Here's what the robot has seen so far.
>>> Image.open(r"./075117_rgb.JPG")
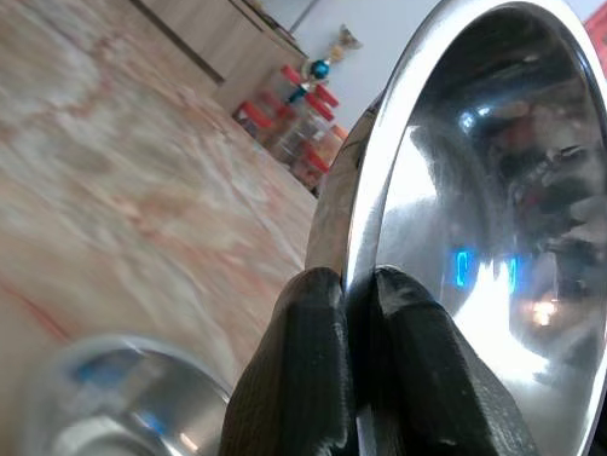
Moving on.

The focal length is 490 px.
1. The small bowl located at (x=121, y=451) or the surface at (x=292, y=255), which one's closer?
The small bowl located at (x=121, y=451).
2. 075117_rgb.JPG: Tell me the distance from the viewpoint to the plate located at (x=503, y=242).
19.6 cm.
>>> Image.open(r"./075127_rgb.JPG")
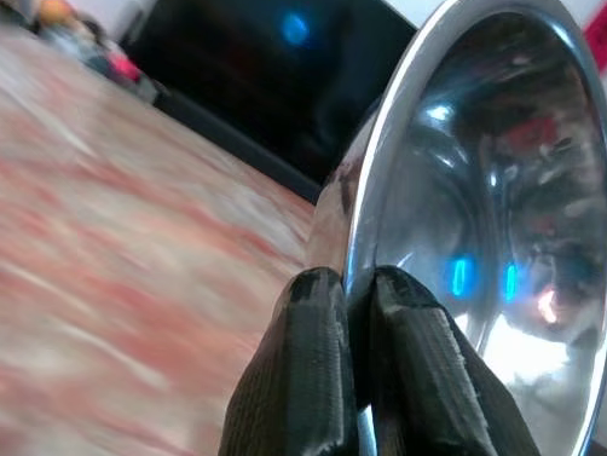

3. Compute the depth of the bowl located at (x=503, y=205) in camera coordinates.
18.4 cm.
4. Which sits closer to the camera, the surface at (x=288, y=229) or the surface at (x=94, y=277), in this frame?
The surface at (x=94, y=277).
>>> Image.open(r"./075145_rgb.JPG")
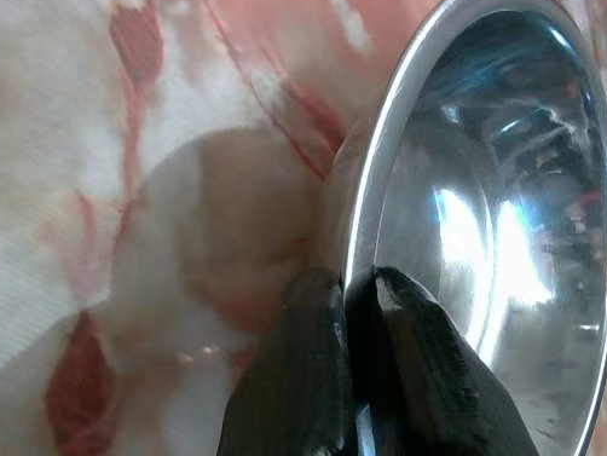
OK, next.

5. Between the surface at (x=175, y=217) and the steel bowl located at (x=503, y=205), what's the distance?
13.6 cm.
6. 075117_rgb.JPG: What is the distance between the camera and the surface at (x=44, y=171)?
37.5 cm.
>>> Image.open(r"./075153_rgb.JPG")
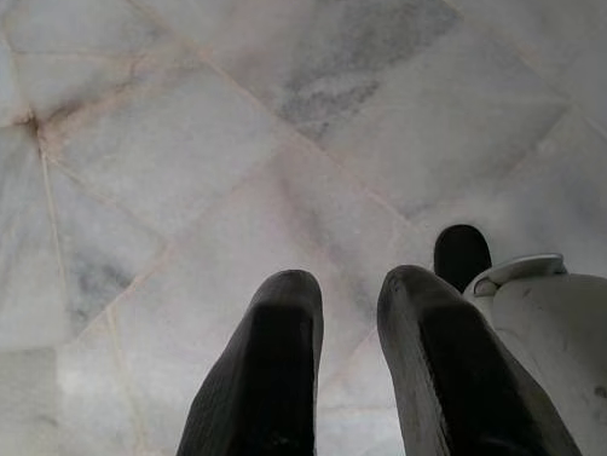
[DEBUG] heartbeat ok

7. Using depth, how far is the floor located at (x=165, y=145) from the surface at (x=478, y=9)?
45.9 cm.
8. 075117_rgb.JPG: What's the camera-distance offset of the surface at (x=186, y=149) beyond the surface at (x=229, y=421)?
58.8 cm.
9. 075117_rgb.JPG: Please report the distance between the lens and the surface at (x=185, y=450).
24.0 cm.
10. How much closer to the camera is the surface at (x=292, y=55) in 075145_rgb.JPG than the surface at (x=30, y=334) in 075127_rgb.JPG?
11.1 cm.
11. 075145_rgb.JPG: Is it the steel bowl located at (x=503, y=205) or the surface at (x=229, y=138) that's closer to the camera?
The surface at (x=229, y=138).
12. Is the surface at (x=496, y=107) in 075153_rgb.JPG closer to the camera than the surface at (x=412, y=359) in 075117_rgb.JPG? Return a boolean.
False
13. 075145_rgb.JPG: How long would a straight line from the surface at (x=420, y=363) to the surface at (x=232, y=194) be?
7.8 cm.
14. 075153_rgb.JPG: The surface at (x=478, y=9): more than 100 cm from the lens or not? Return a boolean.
False
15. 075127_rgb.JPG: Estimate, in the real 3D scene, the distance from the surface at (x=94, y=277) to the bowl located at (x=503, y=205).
27.6 cm.
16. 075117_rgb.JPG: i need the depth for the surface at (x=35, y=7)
65.3 cm.
